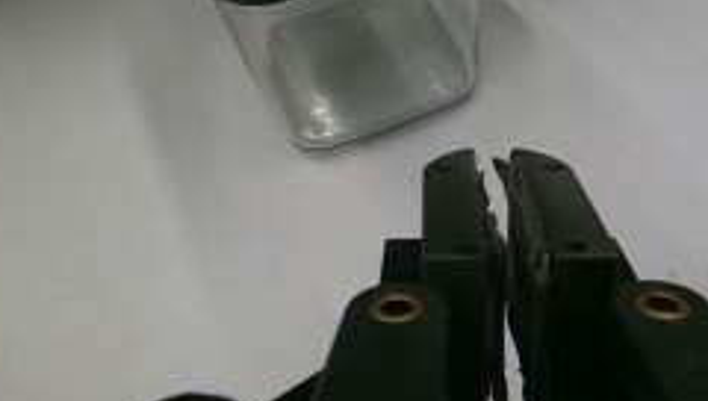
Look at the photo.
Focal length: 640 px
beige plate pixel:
not in view
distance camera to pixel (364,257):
191 millimetres
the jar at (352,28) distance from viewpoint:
173 millimetres
